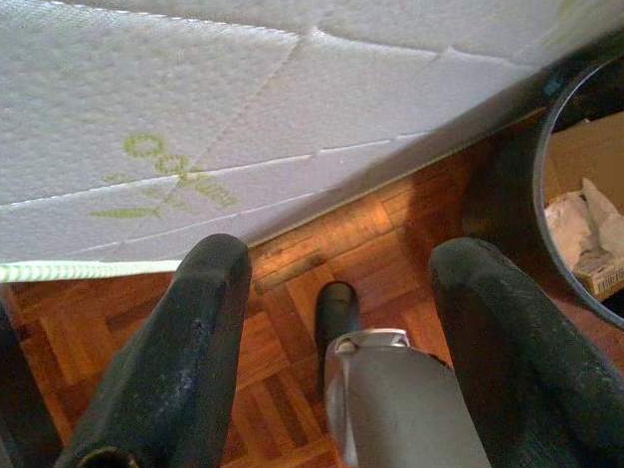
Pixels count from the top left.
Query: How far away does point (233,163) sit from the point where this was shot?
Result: roughly 8.6 inches
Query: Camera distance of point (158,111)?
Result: roughly 5.3 inches
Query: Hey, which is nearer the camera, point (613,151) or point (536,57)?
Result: point (536,57)
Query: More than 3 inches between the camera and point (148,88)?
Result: yep
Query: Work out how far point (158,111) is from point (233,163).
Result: roughly 3.3 inches
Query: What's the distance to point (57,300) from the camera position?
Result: roughly 26.5 inches
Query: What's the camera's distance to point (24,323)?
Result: roughly 26.7 inches
